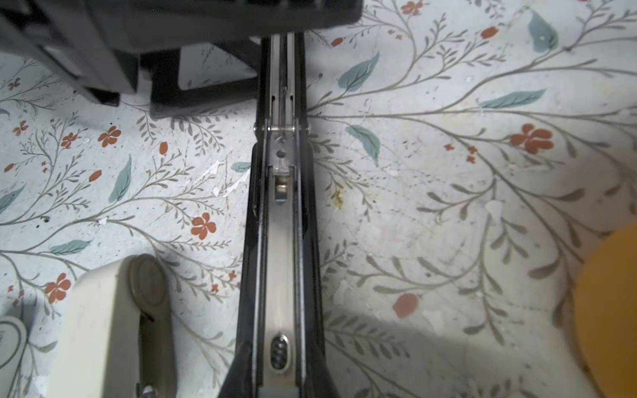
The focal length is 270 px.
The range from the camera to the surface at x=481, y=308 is 11.4 centimeters.
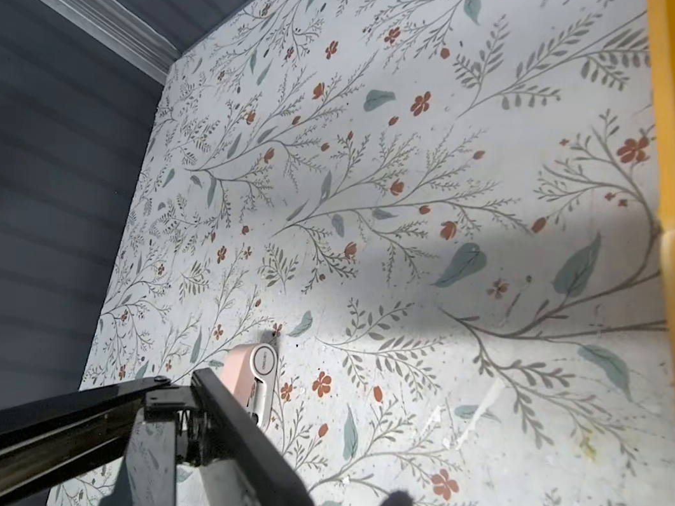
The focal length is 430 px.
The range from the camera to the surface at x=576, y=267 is 21.6 centimeters.
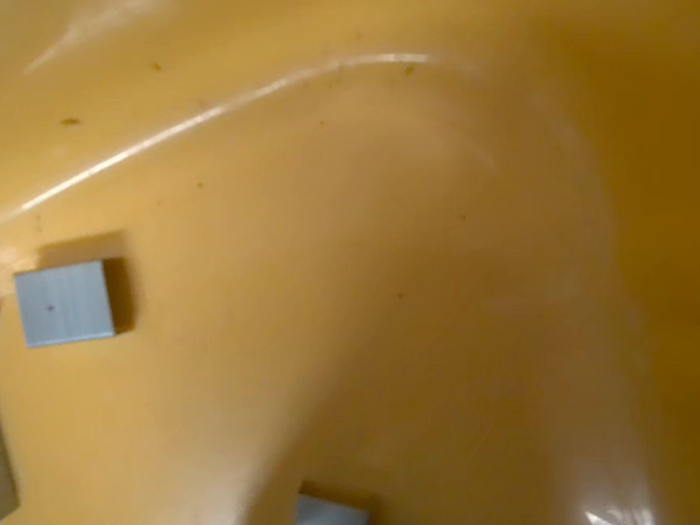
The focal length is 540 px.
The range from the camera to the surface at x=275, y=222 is 9.6 centimeters.
